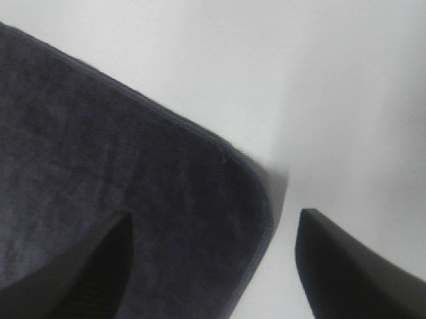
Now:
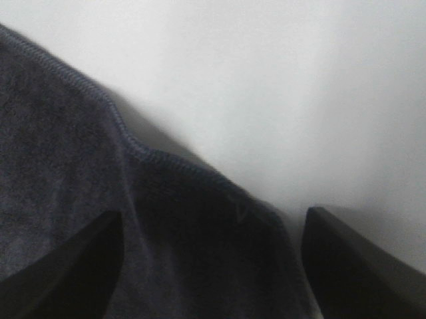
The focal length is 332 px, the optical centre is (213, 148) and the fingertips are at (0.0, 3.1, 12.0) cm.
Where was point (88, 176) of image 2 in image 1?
[124, 140]
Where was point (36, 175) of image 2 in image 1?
[92, 143]
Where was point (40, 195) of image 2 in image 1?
[96, 155]
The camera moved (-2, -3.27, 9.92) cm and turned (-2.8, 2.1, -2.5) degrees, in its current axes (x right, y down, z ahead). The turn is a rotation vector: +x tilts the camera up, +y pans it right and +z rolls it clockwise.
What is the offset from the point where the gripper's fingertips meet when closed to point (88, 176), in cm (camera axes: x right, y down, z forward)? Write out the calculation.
In image 1: (124, 140)
Lens distortion: small
Corrected for the turn = (124, 140) rotated by (2.8, -2.1, 2.5) degrees = (111, 119)
Parallax in y = 119 - 176 = -57 px
Pixels from centre = 119 - 148 = -29 px
Depth = (focal length * move down - pixels from centre * move ahead) / parallax = (332 * (-3.27) - (-29) * 9.92) / (-57) = (-1085.64 - (-287.68)) / (-57) = -797.96 / (-57) = 14.0 cm
Right of the camera = (x - centre x) * depth / focal length = (88 - 213) * 14.0 / 332 = -5.3 cm
Down from the camera = (y - centre y) * depth / focal length = (176 - 148) * 14.0 / 332 = 1.2 cm
From the fingertips = (right, down, depth) - fingertips = (-5.3, 1.2, 14.0) - (0.0, 3.1, 12.0) = (-5.3, -1.9, 2.0) cm
Is that point where the fingertips would close? no
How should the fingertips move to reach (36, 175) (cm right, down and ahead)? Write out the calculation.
In image 1: (92, 143)
Lens distortion: small
Corrected for the turn = (92, 143) rotated by (2.8, -2.1, 2.5) degrees = (78, 121)
Parallax in y = 121 - 175 = -54 px
Pixels from centre = 121 - 148 = -27 px
Depth = (focal length * move down - pixels from centre * move ahead) / parallax = (332 * (-3.27) - (-27) * 9.92) / (-54) = (-1085.64 - (-267.84)) / (-54) = -817.8 / (-54) = 15.1 cm
Right of the camera = (x - centre x) * depth / focal length = (36 - 213) * 15.1 / 332 = -8.1 cm
Down from the camera = (y - centre y) * depth / focal length = (175 - 148) * 15.1 / 332 = 1.2 cm
From the fingertips = (right, down, depth) - fingertips = (-8.1, 1.2, 15.1) - (0.0, 3.1, 12.0) = (-8.1, -1.9, 3.1) cm
Is that point where the fingertips would close? no
